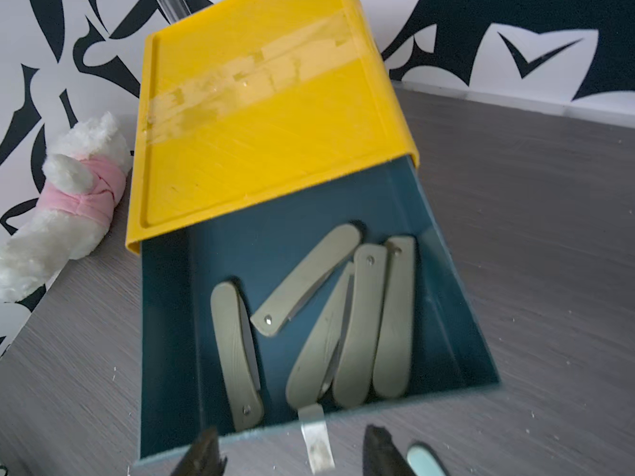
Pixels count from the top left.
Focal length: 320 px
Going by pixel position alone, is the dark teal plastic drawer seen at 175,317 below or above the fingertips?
above
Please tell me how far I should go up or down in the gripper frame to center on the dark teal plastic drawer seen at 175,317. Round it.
down 2 in
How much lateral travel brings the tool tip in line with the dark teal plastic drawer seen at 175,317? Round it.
left 4 in
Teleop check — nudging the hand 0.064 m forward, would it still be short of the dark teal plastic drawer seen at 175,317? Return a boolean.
true
